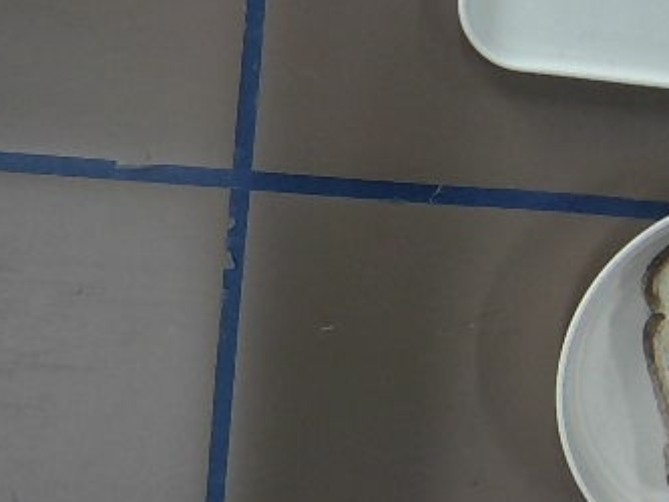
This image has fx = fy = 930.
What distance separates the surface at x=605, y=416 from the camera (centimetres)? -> 50.0
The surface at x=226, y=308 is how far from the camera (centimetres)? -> 47.8
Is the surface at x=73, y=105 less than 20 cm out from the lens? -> No.
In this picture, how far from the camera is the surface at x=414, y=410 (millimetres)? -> 497
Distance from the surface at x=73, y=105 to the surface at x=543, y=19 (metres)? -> 0.238
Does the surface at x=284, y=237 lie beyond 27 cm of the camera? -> Yes.
